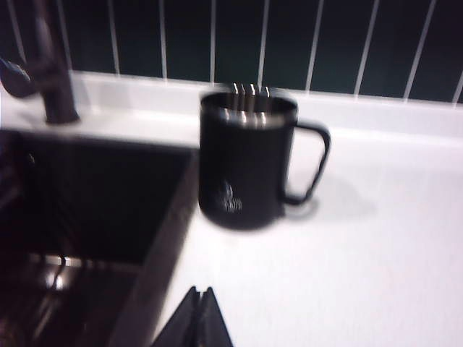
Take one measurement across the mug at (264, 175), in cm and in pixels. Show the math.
Real span ≈ 13.2 cm
Opposite edges: (263, 225), (266, 88)
Apparent span = √((266 - 263)² + (225 - 88)²) = 137 px
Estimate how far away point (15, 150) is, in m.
0.431
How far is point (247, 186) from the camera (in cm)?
27.4
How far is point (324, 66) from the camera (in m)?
0.509
